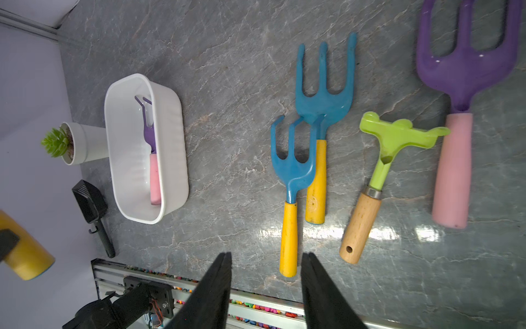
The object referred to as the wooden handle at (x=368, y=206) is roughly 77 mm long.
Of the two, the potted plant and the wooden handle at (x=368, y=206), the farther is the potted plant.
